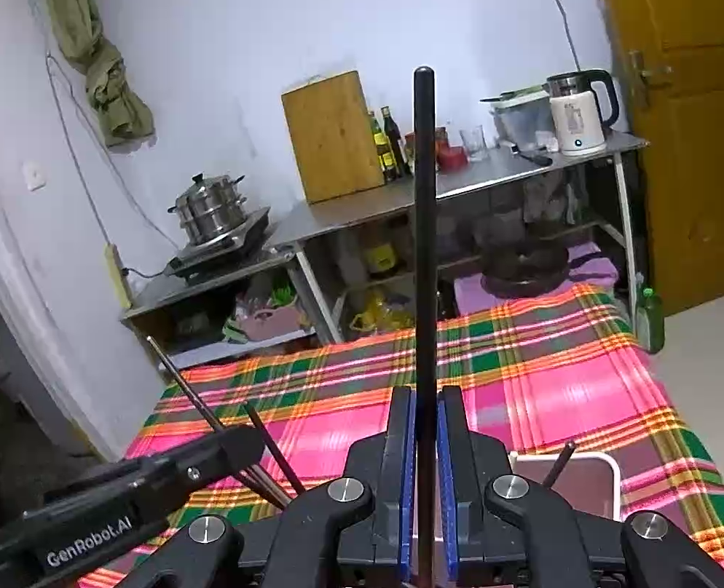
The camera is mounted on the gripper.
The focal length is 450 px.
**Question:** Is it the case that the spot at pixel (398, 563) lies farther from the camera than the spot at pixel (126, 520)?
**Answer:** no

**Question:** Is it the case that the spot at pixel (696, 151) lies farther from the camera than the spot at pixel (242, 157)?
**Answer:** no

**Question:** Is it the case that the spot at pixel (631, 479) lies farther from the camera than the spot at pixel (288, 445)?
**Answer:** no

**Question:** Can you tell how far the spot at pixel (218, 268) is from the camera (mm)? Roughly is fine.
**Answer:** The camera is separated from the spot at pixel (218, 268) by 1413 millimeters.

**Question:** distance from the spot at pixel (242, 157) to the spot at pixel (631, 479) (mm)? Roughly is fine.
**Answer:** The Euclidean distance from the spot at pixel (242, 157) to the spot at pixel (631, 479) measures 1697 millimeters.

**Question:** The spot at pixel (218, 268) is how far from the spot at pixel (288, 445) (mm)? Roughly is fine.
**Answer:** As the crow flies, the spot at pixel (288, 445) to the spot at pixel (218, 268) is 1008 millimeters.

